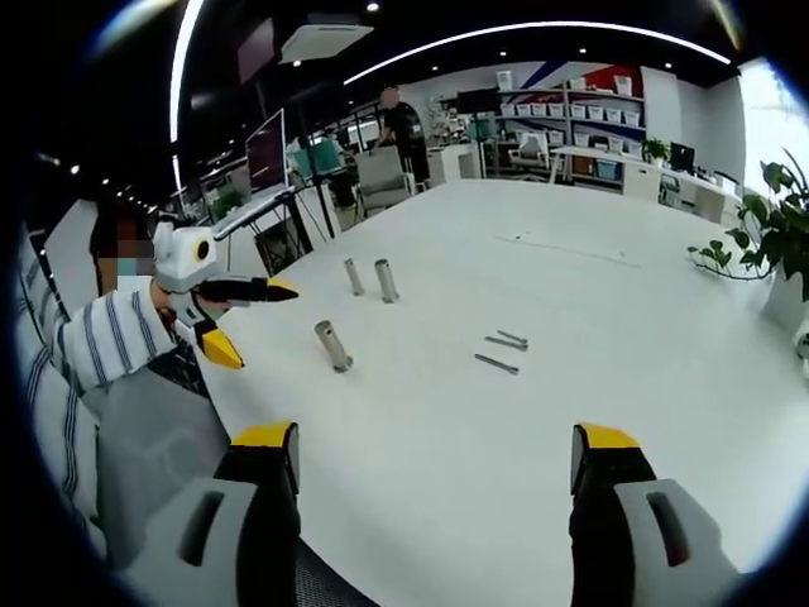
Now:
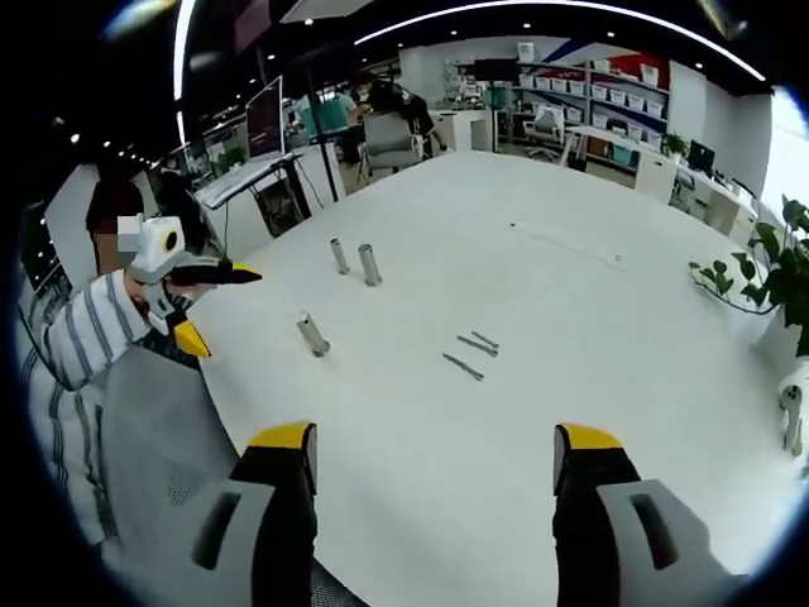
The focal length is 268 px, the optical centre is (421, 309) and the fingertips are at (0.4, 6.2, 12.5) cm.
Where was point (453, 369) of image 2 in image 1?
[486, 367]
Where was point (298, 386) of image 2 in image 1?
[321, 402]
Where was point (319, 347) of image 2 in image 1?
[341, 362]
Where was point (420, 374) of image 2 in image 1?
[453, 376]
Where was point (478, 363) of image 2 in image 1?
[511, 359]
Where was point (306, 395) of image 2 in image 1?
[330, 410]
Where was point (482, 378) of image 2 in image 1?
[517, 372]
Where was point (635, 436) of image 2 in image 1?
[657, 416]
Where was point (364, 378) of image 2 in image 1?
[393, 387]
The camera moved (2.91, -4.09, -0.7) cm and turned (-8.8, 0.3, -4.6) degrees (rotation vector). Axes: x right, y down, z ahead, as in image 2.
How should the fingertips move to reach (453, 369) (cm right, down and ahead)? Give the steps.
Same point in image 1: (486, 367)
Lens distortion: small
With the camera's turn undone = (486, 367) rotated by (8.8, -0.3, 4.6) degrees = (480, 330)
Parallax in y = 330 - 369 = -39 px
Pixels from centre = 330 - 309 = 21 px
Depth = (focal length * move down - pixels from centre * move ahead) / parallax = (268 * (-4.09) - 21 * (-0.7)) / (-39) = (-1096.12 - (-14.7)) / (-39) = -1081.42 / (-39) = 27.7 cm
Right of the camera ≈ 3.4 cm
Down from the camera ≈ 6.4 cm
From the fingertips = (right, down, depth) - fingertips = (3.4, 6.4, 27.7) - (0.4, 6.2, 12.5) = (3.0, 0.2, 15.2) cm
Between the fingers? no
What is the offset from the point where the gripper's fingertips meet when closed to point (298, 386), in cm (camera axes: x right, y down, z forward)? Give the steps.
Same point in image 1: (321, 402)
Lens distortion: small
With the camera's turn undone = (321, 402) rotated by (8.8, -0.3, 4.6) degrees = (318, 350)
Parallax in y = 350 - 386 = -36 px
Pixels from centre = 350 - 309 = 41 px
Depth = (focal length * move down - pixels from centre * move ahead) / parallax = (268 * (-4.09) - 41 * (-0.7)) / (-36) = (-1096.12 - (-28.7)) / (-36) = -1067.42 / (-36) = 29.7 cm
Right of the camera ≈ -15.2 cm
Down from the camera ≈ 9.5 cm
From the fingertips = (right, down, depth) - fingertips = (-15.2, 9.5, 29.7) - (0.4, 6.2, 12.5) = (-15.6, 3.3, 17.2) cm
Between the fingers? no
